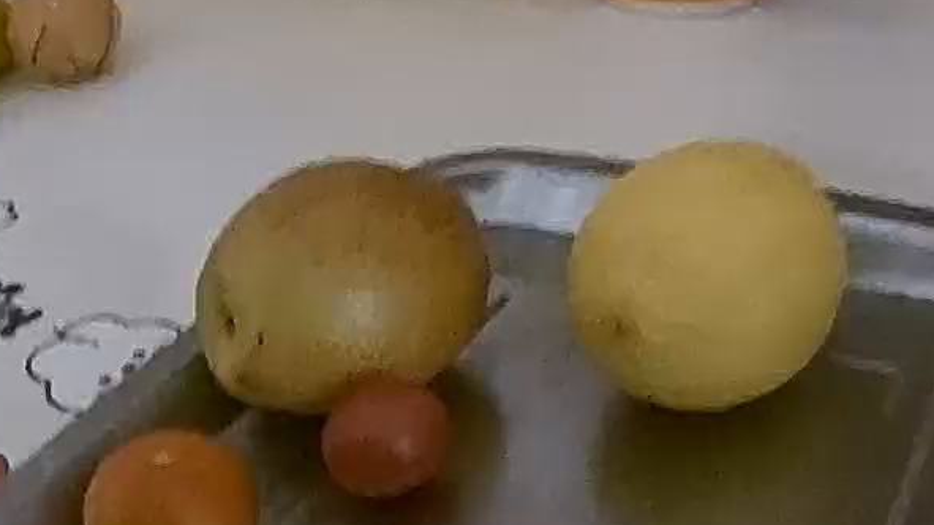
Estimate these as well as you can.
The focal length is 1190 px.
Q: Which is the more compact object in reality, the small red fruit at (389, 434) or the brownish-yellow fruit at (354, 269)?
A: the small red fruit
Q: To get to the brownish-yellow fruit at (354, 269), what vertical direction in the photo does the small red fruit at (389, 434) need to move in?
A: up
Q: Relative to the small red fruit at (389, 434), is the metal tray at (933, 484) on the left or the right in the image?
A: right
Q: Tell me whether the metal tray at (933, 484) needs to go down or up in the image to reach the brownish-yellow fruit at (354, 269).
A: up
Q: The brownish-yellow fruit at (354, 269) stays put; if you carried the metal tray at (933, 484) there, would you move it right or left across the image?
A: left
